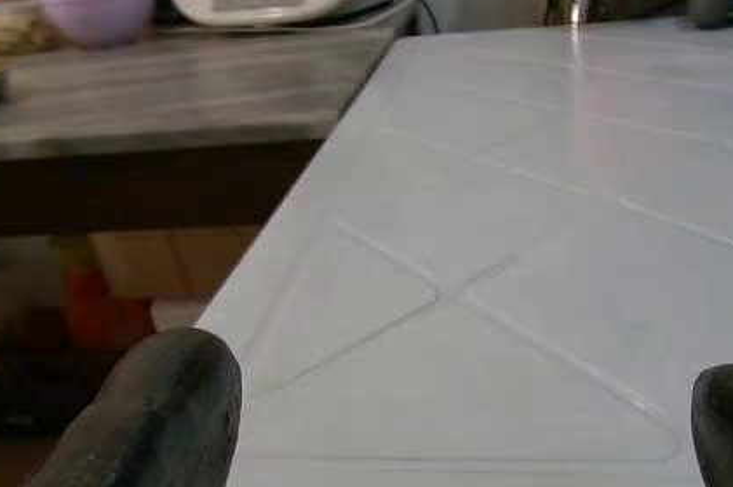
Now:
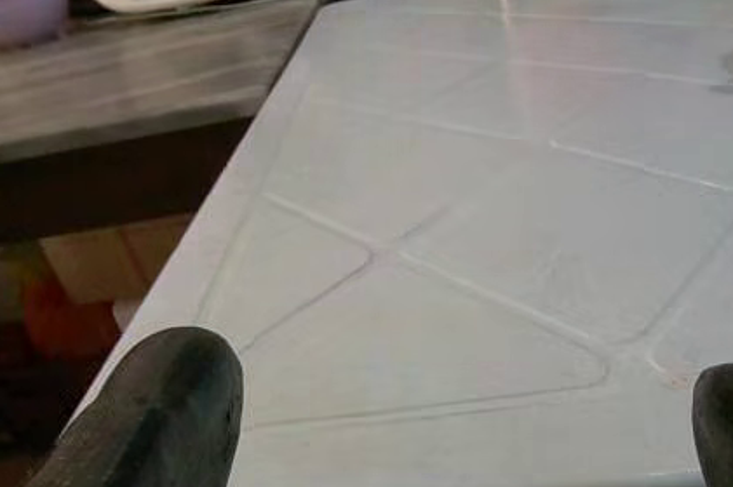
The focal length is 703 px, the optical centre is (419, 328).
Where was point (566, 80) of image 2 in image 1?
[641, 140]
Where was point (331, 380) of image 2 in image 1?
[389, 419]
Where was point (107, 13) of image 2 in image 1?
[188, 23]
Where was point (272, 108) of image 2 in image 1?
[342, 134]
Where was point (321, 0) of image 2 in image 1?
[395, 34]
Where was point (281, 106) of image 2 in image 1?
[351, 134]
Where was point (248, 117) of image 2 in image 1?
[315, 139]
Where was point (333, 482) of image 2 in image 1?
out of view
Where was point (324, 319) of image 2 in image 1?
[385, 355]
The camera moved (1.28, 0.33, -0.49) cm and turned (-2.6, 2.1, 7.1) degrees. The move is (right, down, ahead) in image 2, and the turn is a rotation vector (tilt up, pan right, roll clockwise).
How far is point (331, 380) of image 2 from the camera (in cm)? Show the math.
Same point in image 1: (389, 419)
Lens distortion: small
Without the rotation = (389, 419) rotated by (2.6, -2.1, -7.1) degrees = (373, 392)
Shift in x = 373 - 331 = 42 px
Pixels from centre = 373 - 419 = -46 px
Depth = (focal length · move right - pixels from centre · move ahead) / shift = (703 · 1.28 - (-46) · (-0.49)) / 42 = (899.84 - 22.54) / 42 = 877.3 / 42 = 20.9 cm
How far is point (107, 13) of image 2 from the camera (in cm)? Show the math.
Same point in image 1: (188, 23)
Lens distortion: small
Without the rotation = (188, 23) rotated by (2.6, -2.1, -7.1) degrees = (115, 14)
Shift in x = 115 - 107 = 8 px, too small to triangulate
Depth by eye ≈ 92.8 cm
